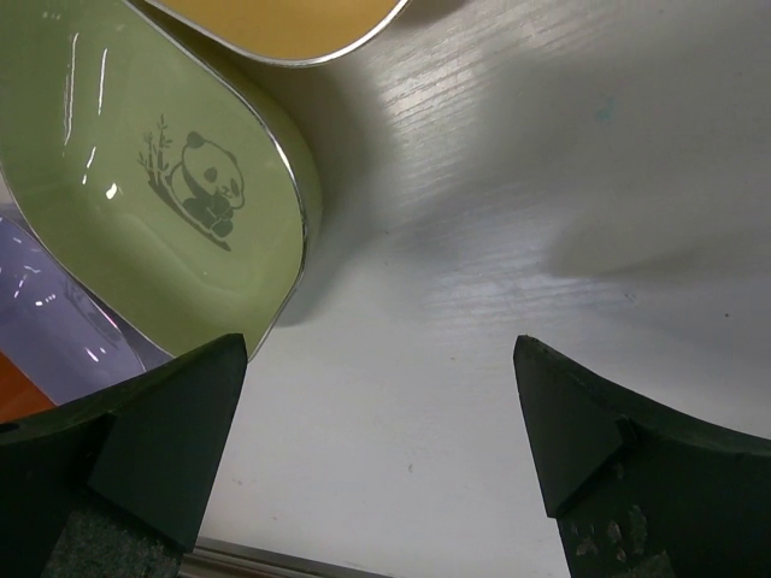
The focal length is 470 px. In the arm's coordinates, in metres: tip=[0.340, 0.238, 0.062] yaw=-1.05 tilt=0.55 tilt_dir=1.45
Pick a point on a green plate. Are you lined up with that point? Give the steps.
Green plate: at (157, 193)
Going straight down, the gripper lands at: (434, 279)
Error right in the image ≈ -0.140 m
Error up in the image ≈ 0.016 m
Image right, in the arm's axes = (cos(yaw), sin(yaw)) = (cos(-1.05), sin(-1.05)) = (0.498, -0.867)
Image up, in the arm's axes = (-sin(yaw), cos(yaw)) = (0.867, 0.498)
Move = error right * image right + error up * image up = -0.140 * (0.498, -0.867) + 0.016 * (0.867, 0.498) = (-0.056, 0.129) m
Target = tip + move = (0.340, 0.238) + (-0.056, 0.129) = (0.284, 0.367) m
Distance to move = sqrt((-0.056)^2 + 0.129^2) = 0.141 m
Lined up (within 0.02 m)? 0.141 >= 0.02, so no
